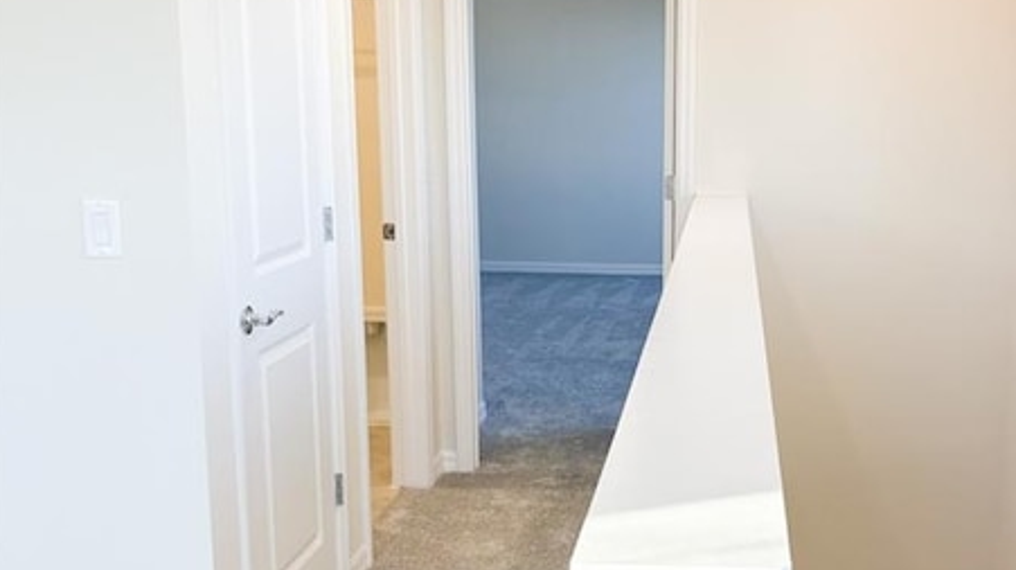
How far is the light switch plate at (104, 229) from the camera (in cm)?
275.4
